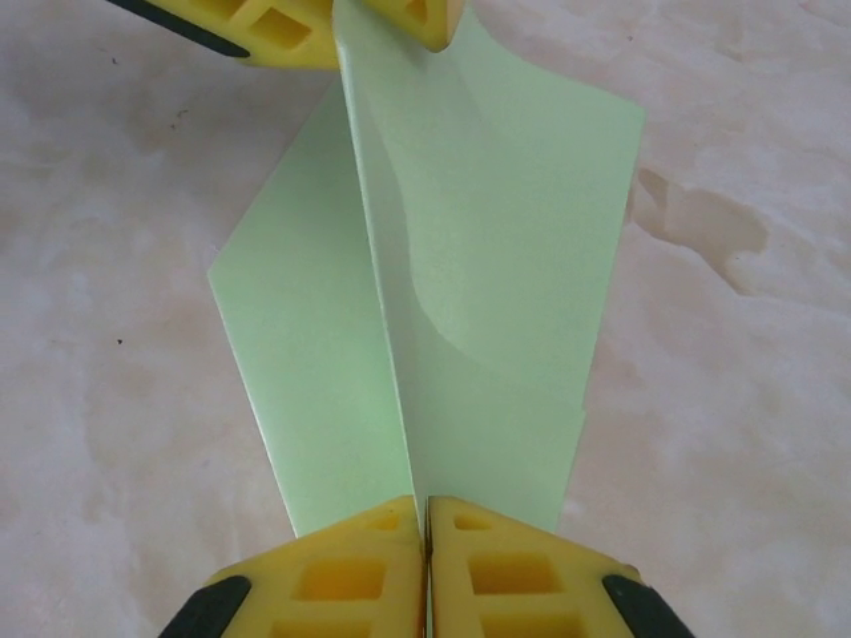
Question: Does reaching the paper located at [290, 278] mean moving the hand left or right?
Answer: left

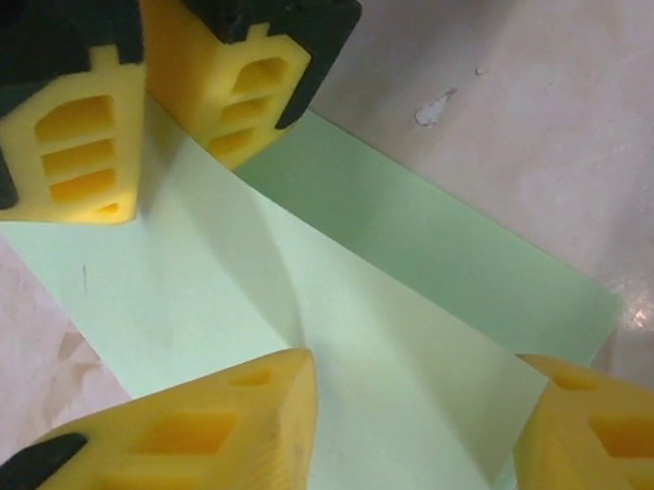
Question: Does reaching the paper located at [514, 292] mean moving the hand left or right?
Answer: right

